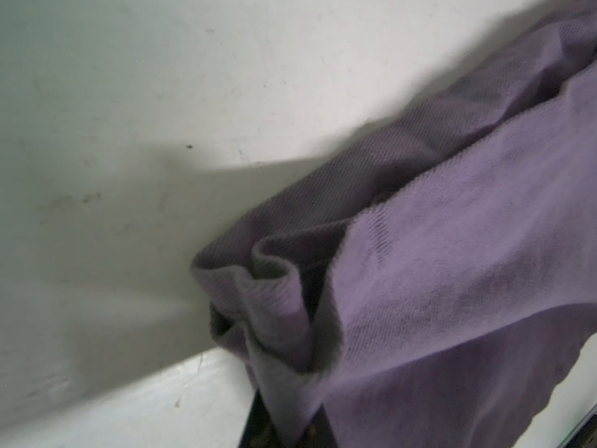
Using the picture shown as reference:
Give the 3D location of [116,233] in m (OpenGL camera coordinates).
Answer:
(-0.053, -0.003, -0.077)

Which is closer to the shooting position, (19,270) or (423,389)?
(19,270)

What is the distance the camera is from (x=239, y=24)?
8.0 centimetres

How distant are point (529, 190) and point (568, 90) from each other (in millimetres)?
42

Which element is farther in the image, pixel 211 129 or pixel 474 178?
pixel 474 178

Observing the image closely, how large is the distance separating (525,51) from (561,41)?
26 millimetres

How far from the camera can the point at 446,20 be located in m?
0.12

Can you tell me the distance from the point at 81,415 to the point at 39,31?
102 mm

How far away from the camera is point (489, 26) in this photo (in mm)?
132

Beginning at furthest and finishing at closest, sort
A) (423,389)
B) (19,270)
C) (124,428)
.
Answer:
(423,389) > (124,428) > (19,270)

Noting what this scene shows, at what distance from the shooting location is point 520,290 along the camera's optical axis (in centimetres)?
14.9

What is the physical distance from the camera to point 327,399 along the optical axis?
0.397 ft

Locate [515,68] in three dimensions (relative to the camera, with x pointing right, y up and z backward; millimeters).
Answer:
(94, 64, -123)

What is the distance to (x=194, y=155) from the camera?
3.23 inches

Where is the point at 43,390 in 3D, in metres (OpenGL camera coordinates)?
(-0.075, -0.046, -0.077)

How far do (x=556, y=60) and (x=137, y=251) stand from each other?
19.7 centimetres

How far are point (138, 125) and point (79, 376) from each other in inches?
2.88

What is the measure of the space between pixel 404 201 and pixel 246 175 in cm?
5.6

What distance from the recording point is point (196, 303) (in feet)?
0.31

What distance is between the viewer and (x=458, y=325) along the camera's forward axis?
0.13 metres

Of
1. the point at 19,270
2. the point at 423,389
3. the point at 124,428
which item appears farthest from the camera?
the point at 423,389

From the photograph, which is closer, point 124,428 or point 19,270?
point 19,270

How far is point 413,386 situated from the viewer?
5.33 inches
